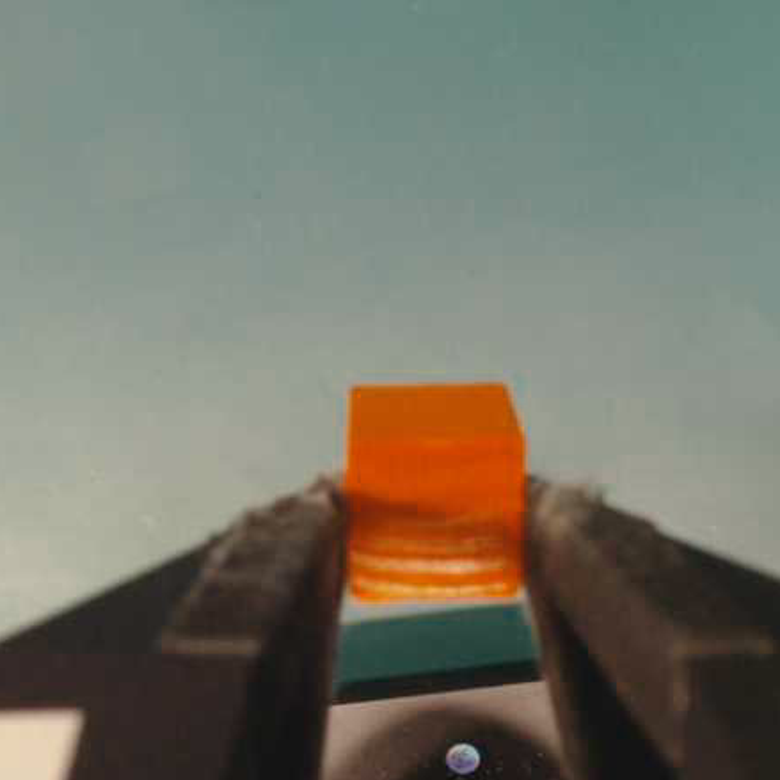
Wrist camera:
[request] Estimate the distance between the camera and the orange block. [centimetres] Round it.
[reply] 14 cm
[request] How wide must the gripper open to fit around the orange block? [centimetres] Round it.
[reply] 2 cm
